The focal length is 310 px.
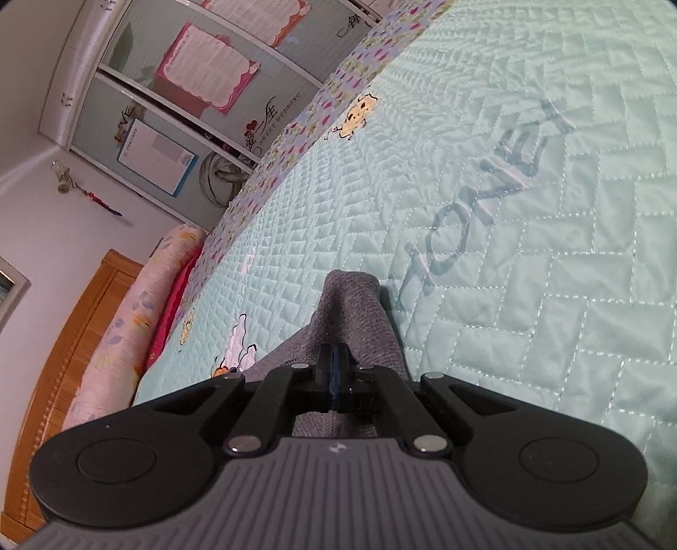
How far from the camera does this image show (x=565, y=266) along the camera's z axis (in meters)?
0.09

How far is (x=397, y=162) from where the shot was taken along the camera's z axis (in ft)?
0.73

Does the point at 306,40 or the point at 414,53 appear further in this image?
the point at 306,40

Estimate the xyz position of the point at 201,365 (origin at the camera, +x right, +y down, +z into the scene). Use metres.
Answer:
(-0.194, 0.121, 0.396)

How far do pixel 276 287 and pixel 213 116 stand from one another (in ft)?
6.78

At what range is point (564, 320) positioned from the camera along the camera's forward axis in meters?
0.08

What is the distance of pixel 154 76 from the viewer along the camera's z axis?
1560mm

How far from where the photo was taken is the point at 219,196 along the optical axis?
7.430ft

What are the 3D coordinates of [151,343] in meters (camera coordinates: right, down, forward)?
(-0.768, 0.265, 1.093)

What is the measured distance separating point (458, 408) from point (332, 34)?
84.18 inches

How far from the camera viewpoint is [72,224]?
156.9cm

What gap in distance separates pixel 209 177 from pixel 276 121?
66.9 cm

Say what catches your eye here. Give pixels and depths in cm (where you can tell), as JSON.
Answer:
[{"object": "stitched word HONEY", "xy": [487, 203], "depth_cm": 12.9}, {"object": "wooden headboard", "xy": [55, 372]}]

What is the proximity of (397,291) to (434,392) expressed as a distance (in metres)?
0.08

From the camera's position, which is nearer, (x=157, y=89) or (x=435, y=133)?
(x=435, y=133)

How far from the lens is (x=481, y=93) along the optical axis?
0.562 feet

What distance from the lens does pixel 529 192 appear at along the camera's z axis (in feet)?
0.36

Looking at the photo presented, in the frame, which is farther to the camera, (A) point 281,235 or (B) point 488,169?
(A) point 281,235
